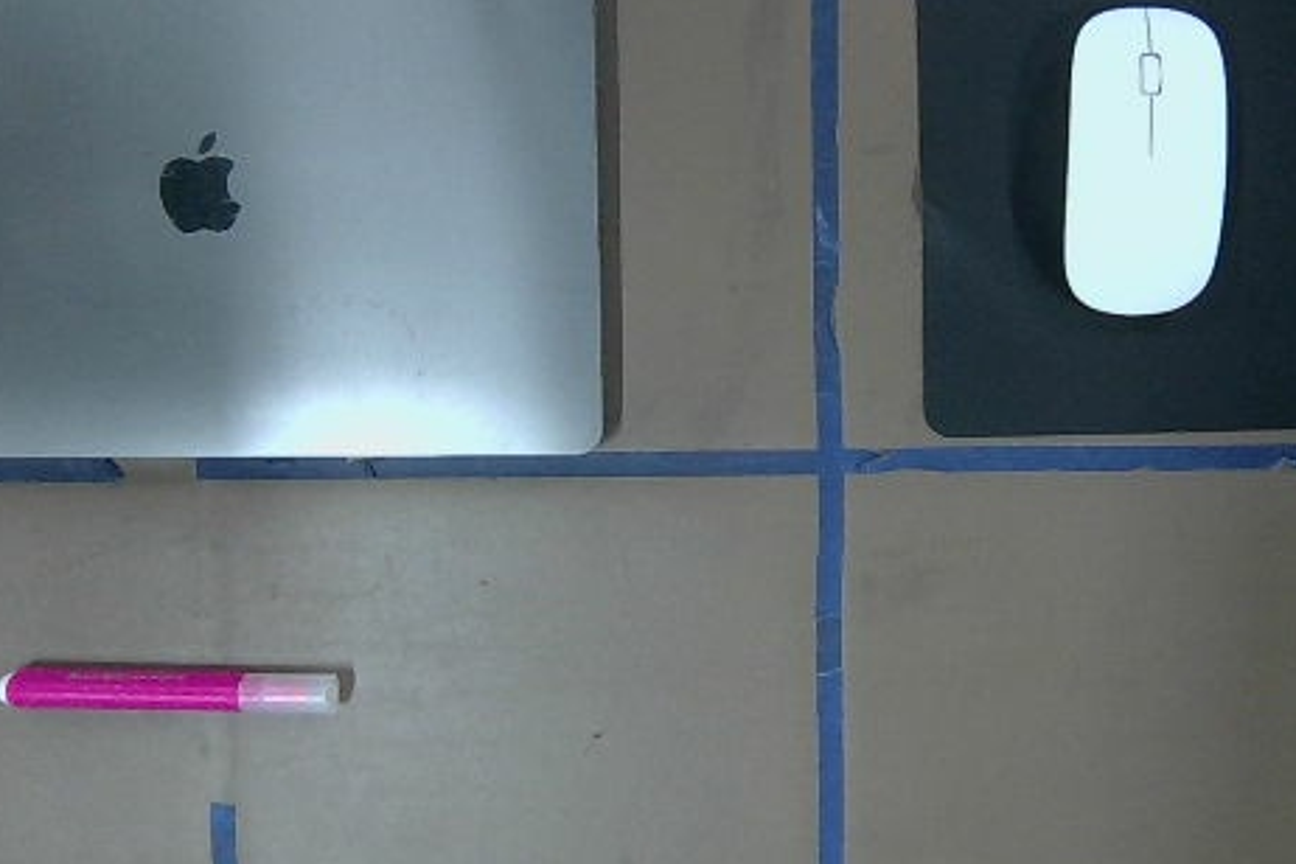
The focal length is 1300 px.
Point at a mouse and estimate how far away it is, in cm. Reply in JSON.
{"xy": [1145, 155], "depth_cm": 47.9}
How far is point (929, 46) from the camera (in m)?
0.498
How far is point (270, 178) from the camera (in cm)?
49.9
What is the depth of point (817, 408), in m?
0.512
